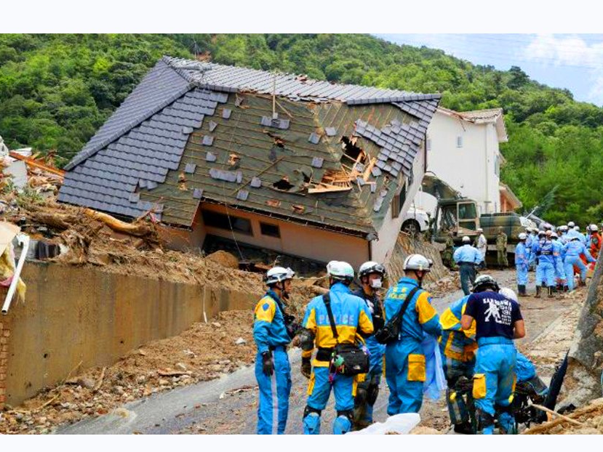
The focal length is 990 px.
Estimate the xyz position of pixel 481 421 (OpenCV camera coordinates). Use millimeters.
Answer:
(1884, 2040, 10276)

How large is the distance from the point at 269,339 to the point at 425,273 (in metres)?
2.05

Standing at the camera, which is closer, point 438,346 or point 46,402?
point 438,346

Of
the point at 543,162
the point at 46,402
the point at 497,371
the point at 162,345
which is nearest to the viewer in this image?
the point at 497,371

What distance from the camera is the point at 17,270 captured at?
43.7 ft

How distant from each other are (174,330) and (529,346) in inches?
246

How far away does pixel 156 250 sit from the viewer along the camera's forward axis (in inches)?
811

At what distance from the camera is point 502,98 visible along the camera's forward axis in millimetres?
66703

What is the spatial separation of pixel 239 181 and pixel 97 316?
10021 millimetres

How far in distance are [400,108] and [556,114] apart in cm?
3966

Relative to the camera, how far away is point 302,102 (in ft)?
84.5

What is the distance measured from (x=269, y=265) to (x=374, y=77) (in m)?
34.7

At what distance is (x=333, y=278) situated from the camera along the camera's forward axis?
35.9 feet

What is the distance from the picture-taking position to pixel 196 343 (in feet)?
56.9

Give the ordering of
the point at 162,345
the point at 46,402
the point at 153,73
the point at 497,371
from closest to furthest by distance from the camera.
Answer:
1. the point at 497,371
2. the point at 46,402
3. the point at 162,345
4. the point at 153,73

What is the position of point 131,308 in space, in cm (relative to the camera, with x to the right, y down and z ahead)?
(-283, 137, 1645)

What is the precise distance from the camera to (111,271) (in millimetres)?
15930

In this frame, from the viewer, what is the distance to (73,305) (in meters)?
14.9

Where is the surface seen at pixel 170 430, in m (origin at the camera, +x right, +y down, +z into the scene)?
(-1.63, 2.55, 12.29)

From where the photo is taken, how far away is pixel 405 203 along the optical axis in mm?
28537

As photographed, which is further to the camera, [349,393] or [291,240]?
[291,240]

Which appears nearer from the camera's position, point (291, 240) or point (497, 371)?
point (497, 371)

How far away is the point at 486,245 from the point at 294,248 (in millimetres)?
9505
